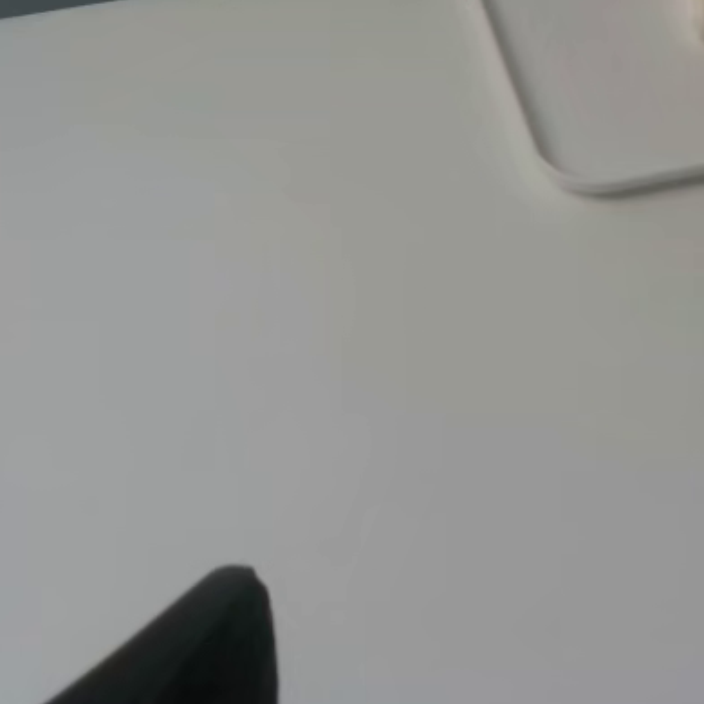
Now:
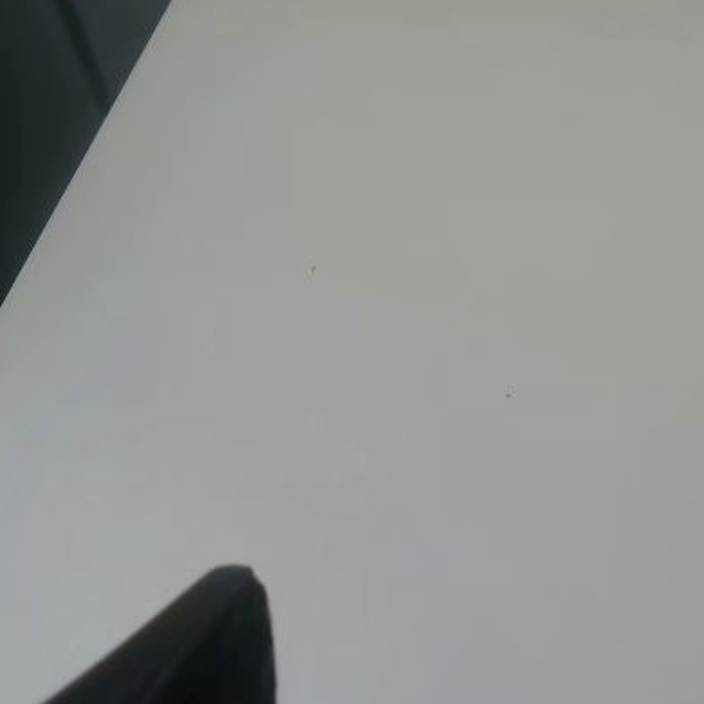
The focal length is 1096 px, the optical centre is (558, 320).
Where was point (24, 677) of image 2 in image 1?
out of view
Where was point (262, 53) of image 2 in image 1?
out of view
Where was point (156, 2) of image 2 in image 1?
out of view
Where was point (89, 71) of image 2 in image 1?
out of view
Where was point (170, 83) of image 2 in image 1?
out of view
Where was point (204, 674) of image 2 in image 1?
on the gripper
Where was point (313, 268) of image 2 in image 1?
out of view
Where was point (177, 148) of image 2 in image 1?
out of view
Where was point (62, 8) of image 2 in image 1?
out of view
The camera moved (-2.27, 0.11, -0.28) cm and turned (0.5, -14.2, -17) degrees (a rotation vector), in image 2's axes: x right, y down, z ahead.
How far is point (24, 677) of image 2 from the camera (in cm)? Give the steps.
Match in image 1: out of view, so can't triangulate
Depth ~ 35.0 cm
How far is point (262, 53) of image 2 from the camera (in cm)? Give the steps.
Match in image 1: out of view, so can't triangulate
Depth ~ 55.7 cm
